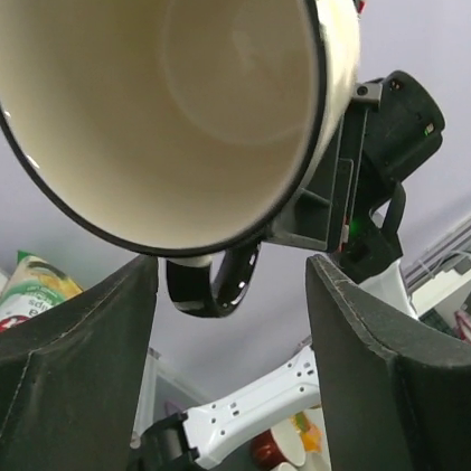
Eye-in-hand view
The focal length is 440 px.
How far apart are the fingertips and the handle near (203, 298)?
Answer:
0.7 in.
